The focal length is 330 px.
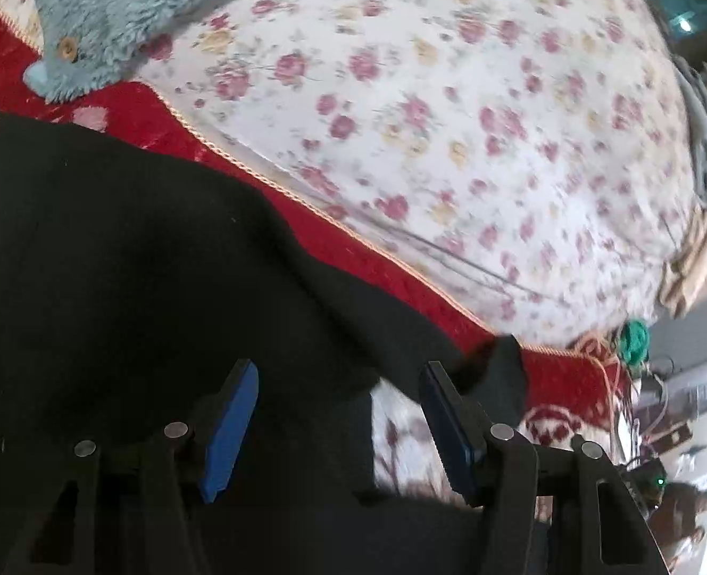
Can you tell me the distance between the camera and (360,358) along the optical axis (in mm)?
207

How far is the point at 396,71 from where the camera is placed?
0.782ft

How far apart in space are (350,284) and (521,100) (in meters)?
0.282

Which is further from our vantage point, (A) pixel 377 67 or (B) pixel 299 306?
(A) pixel 377 67

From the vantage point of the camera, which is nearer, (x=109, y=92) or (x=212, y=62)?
(x=109, y=92)

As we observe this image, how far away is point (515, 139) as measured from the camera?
304 mm

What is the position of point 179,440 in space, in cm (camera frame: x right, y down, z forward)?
(-4.3, 3.9, 6.7)

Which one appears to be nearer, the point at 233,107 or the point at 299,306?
the point at 299,306

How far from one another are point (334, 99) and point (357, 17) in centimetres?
8.1

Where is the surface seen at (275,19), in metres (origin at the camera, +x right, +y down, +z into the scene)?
(-0.059, -0.215, 0.192)

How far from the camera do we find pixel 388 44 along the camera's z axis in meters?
0.225

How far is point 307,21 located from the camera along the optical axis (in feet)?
0.653

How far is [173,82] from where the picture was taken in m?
0.203

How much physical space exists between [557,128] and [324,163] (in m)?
0.290

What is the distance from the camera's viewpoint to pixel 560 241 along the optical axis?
0.390 metres

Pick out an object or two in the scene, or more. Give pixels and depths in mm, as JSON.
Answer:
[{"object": "red-and-white plush blanket", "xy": [570, 383], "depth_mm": 456}, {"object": "floral sheet", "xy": [447, 128], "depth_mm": 276}]

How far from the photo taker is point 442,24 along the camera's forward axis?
0.222m
